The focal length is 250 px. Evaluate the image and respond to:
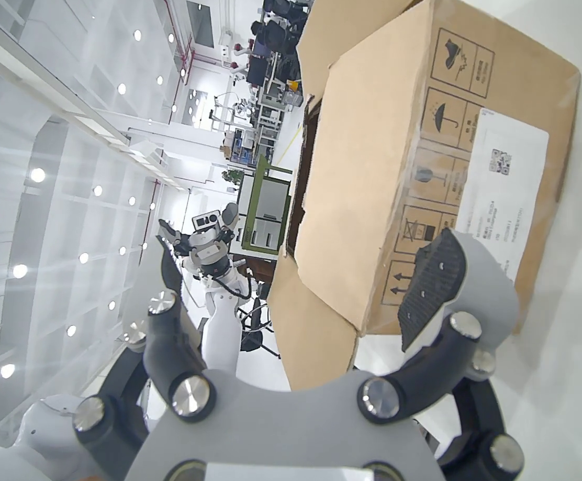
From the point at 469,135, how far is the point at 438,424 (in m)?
0.317

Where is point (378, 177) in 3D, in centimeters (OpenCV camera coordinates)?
(6.0, -4.4, 17.5)

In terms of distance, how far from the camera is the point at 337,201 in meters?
0.221

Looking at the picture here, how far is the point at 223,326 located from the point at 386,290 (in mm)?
441

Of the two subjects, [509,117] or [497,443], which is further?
[509,117]

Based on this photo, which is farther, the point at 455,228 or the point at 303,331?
the point at 303,331

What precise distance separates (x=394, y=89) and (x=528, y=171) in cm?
12.5

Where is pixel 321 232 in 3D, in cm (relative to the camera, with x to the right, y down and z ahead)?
(2.6, -0.7, 24.2)

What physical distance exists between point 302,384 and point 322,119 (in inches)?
10.84

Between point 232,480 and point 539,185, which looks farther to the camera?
point 539,185

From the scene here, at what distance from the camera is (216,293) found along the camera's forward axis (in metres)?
0.538

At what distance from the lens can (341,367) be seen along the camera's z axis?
0.194 m

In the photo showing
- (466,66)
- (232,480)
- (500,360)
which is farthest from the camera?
(500,360)

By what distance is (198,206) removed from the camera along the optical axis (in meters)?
6.013

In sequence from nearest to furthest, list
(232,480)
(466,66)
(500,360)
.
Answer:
(232,480) < (466,66) < (500,360)

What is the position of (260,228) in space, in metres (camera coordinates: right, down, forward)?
(-0.272, -0.092, 2.030)

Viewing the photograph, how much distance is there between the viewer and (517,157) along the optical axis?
173mm

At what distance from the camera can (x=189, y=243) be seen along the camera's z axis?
19.11 inches

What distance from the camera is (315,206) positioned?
25.7 centimetres

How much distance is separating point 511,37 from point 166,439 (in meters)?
0.278

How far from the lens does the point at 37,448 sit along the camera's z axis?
1.117 ft

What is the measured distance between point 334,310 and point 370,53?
214mm

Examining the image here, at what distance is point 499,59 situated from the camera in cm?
15.3
